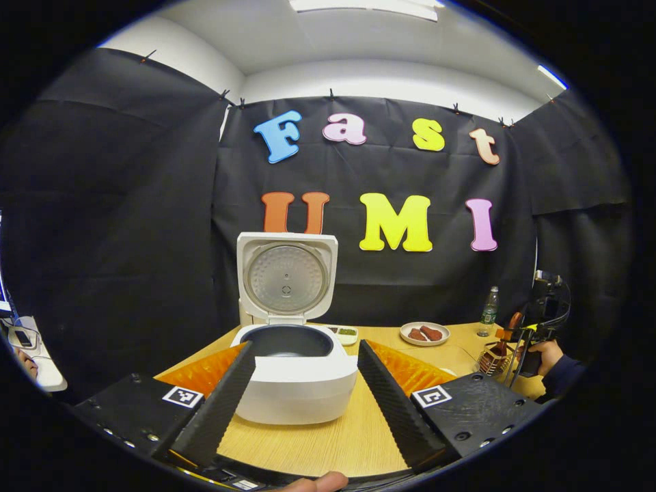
Question: From the camera, how far is the white rice cooker at column 296, row 386? Roughly is fine.
Answer: approximately 22 centimetres

Question: Range to the spot at column 231, row 190? Roughly is fine.
Answer: approximately 96 centimetres

Question: What is the depth value of the spot at column 279, row 393? Roughly is fine.
Answer: approximately 22 centimetres

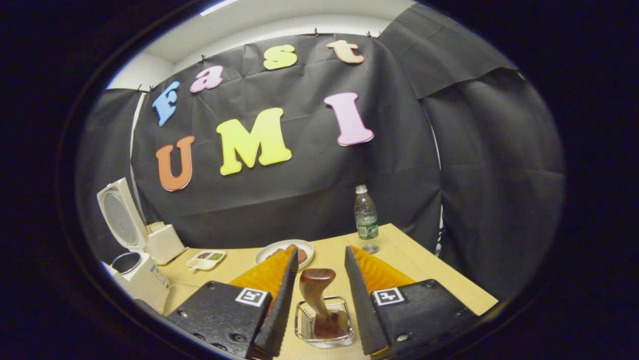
Question: From the camera, how far is the wooden table at column 426, row 273? Roughly is fine.
Answer: approximately 25 centimetres

Question: Range to the spot at column 393, row 256? Roughly is fine.
Answer: approximately 36 centimetres

Question: What is the depth value of the spot at column 243, row 180? Roughly is fine.
Answer: approximately 68 centimetres

